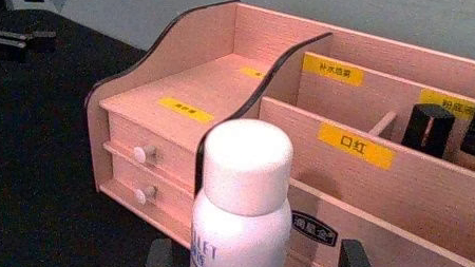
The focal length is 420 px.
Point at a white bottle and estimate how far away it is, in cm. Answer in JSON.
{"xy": [238, 227], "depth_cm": 16.5}
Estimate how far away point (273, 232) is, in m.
0.17
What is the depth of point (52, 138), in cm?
42.5
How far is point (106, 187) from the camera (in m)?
0.35
